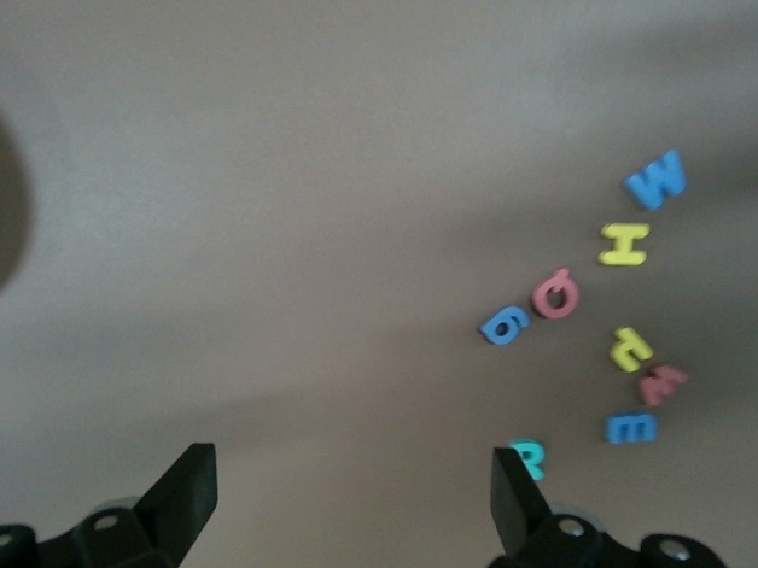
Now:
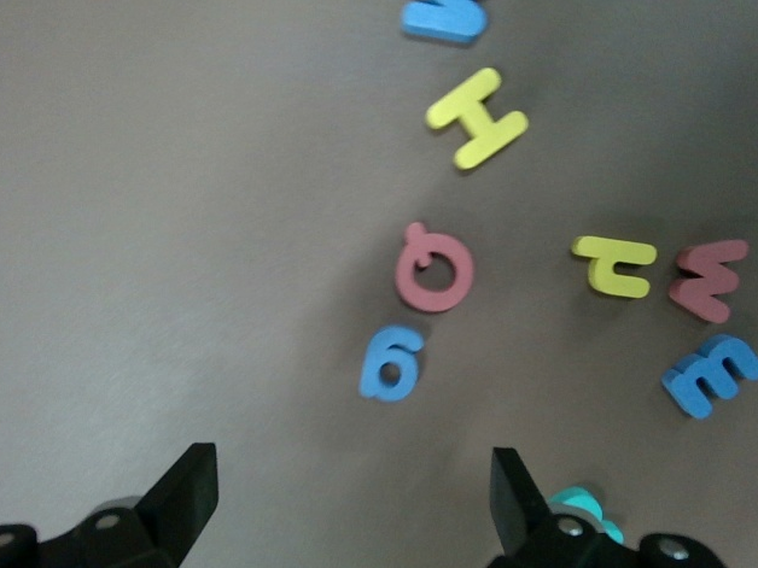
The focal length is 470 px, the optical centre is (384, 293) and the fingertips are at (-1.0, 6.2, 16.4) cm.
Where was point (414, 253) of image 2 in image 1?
[554, 283]
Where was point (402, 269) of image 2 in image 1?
[545, 286]
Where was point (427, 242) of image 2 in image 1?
[563, 282]
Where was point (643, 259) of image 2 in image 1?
[642, 356]
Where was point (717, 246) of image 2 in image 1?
[675, 370]
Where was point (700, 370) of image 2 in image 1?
[626, 421]
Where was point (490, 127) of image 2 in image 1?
[626, 251]
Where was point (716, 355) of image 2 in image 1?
[639, 418]
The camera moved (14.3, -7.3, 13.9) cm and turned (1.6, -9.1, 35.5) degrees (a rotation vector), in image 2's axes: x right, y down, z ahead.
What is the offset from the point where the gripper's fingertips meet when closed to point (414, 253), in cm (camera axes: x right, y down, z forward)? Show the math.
Match in image 1: (554, 283)
Lens distortion: small
With the camera's turn undone = (554, 283) rotated by (-1.6, 9.1, -35.5) degrees = (602, 168)
Parallax in x = 602 - 414 = 188 px
Pixels from centre = 602 - 384 = 218 px
Depth = (focal length * move right - pixels from centre * move ahead) / parallax = (470 * 14.3 - 218 * 13.9) / 188 = (6721 - 3030.2) / 188 = 3690.8 / 188 = 19.6 cm
Right of the camera = (x - centre x) * depth / focal length = (414 - 384) * 19.6 / 470 = 1.3 cm
Down from the camera = (y - centre y) * depth / focal length = (253 - 293) * 19.6 / 470 = -1.7 cm
Offset = (right, down, depth) - fingertips = (1.3, -1.7, 19.6) - (-1.0, 6.2, 16.4) = (2.3, -7.9, 3.2) cm
Would the fingertips close on that exact spot? no
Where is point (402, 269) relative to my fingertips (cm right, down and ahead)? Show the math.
Match in image 1: (545, 286)
Lens distortion: small
With the camera's turn undone = (545, 286) rotated by (-1.6, 9.1, -35.5) degrees = (595, 177)
Parallax in x = 595 - 402 = 193 px
Pixels from centre = 595 - 384 = 211 px
Depth = (focal length * move right - pixels from centre * move ahead) / parallax = (470 * 14.3 - 211 * 13.9) / 193 = (6721 - 2932.9) / 193 = 3788.1 / 193 = 19.6 cm
Right of the camera = (x - centre x) * depth / focal length = (402 - 384) * 19.6 / 470 = 0.8 cm
Down from the camera = (y - centre y) * depth / focal length = (269 - 293) * 19.6 / 470 = -1.0 cm
Offset = (right, down, depth) - fingertips = (0.8, -1.0, 19.6) - (-1.0, 6.2, 16.4) = (1.8, -7.2, 3.2) cm
Would the fingertips close on that exact spot? no
